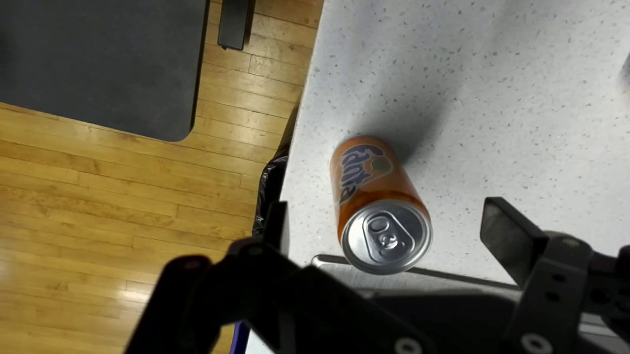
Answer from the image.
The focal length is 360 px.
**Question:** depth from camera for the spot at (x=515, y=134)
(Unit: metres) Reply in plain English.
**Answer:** The photo places the spot at (x=515, y=134) at a depth of 0.290m.

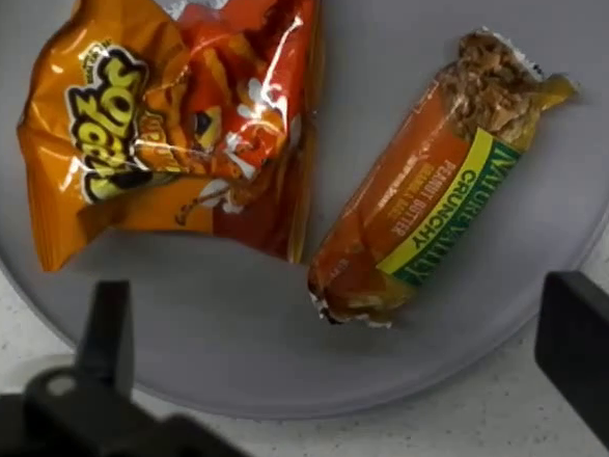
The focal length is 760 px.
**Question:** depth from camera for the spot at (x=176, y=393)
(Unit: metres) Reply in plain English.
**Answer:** The photo places the spot at (x=176, y=393) at a depth of 0.333m.

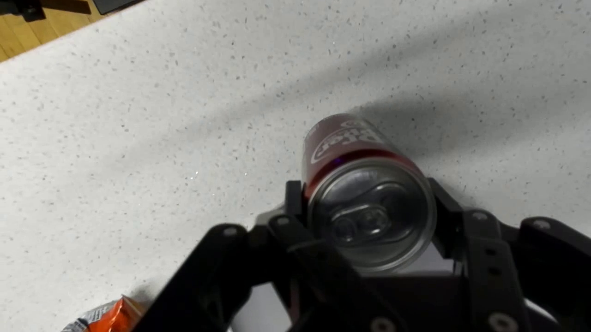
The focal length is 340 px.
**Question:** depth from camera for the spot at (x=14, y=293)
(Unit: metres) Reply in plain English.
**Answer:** The photo places the spot at (x=14, y=293) at a depth of 0.326m.

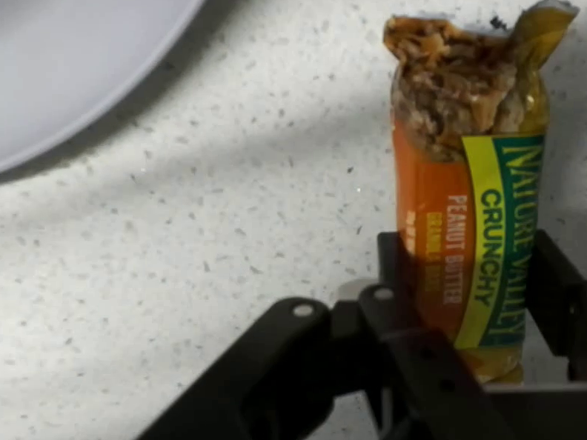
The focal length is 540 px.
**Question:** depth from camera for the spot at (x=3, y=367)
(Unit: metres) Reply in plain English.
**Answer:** The photo places the spot at (x=3, y=367) at a depth of 0.212m.

